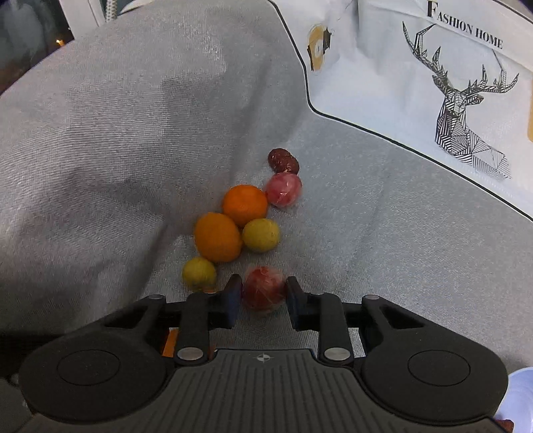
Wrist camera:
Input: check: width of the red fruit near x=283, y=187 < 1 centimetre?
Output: no
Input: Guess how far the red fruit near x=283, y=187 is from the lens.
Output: Estimated at 7.9 inches.
